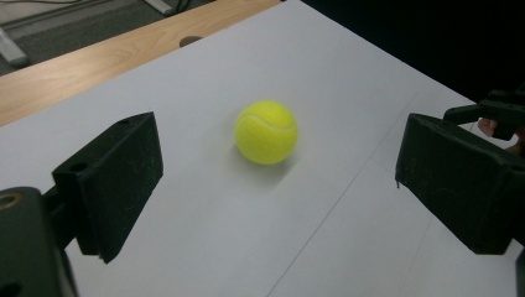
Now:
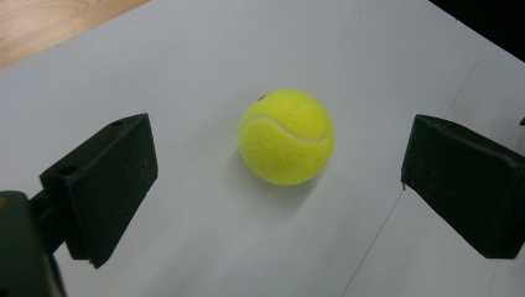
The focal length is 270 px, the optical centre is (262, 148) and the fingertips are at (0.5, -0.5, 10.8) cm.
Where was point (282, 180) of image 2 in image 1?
[263, 157]
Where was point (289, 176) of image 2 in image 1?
[266, 153]
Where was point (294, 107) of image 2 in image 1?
[269, 107]
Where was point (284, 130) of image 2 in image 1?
[262, 122]
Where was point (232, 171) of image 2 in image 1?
[229, 158]
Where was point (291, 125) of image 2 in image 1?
[267, 118]
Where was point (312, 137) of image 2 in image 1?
[281, 126]
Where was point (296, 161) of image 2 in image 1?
[270, 141]
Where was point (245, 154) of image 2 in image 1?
[238, 141]
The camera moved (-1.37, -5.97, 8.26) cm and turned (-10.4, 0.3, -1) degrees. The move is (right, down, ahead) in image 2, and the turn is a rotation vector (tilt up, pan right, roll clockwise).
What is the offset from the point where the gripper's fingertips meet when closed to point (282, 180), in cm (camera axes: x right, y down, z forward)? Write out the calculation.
Same point in image 1: (263, 157)
Lens distortion: small
Without the rotation = (263, 157) rotated by (10.4, -0.3, 1) degrees = (262, 108)
Parallax in y = 108 - 180 = -72 px
Pixels from centre = 108 - 148 = -40 px
Depth = (focal length * move down - pixels from centre * move ahead) / parallax = (270 * (-5.97) - (-40) * 8.26) / (-72) = (-1611.9 - (-330.4)) / (-72) = -1281.5 / (-72) = 17.8 cm
Right of the camera = (x - centre x) * depth / focal length = (282 - 262) * 17.8 / 270 = 1.3 cm
Down from the camera = (y - centre y) * depth / focal length = (180 - 148) * 17.8 / 270 = 2.1 cm
From the fingertips = (right, down, depth) - fingertips = (1.3, 2.1, 17.8) - (0.5, -0.5, 10.8) = (0.8, 2.6, 7.0) cm
Between the fingers? no
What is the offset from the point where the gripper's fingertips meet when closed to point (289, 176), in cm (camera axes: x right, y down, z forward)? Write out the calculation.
Same point in image 1: (266, 153)
Lens distortion: small
Without the rotation = (266, 153) rotated by (10.4, -0.3, 1) degrees = (265, 104)
Parallax in y = 104 - 176 = -72 px
Pixels from centre = 104 - 148 = -44 px
Depth = (focal length * move down - pixels from centre * move ahead) / parallax = (270 * (-5.97) - (-44) * 8.26) / (-72) = (-1611.9 - (-363.44)) / (-72) = -1248.46 / (-72) = 17.3 cm
Right of the camera = (x - centre x) * depth / focal length = (289 - 262) * 17.3 / 270 = 1.7 cm
Down from the camera = (y - centre y) * depth / focal length = (176 - 148) * 17.3 / 270 = 1.8 cm
From the fingertips = (right, down, depth) - fingertips = (1.7, 1.8, 17.3) - (0.5, -0.5, 10.8) = (1.2, 2.3, 6.5) cm
Between the fingers? no
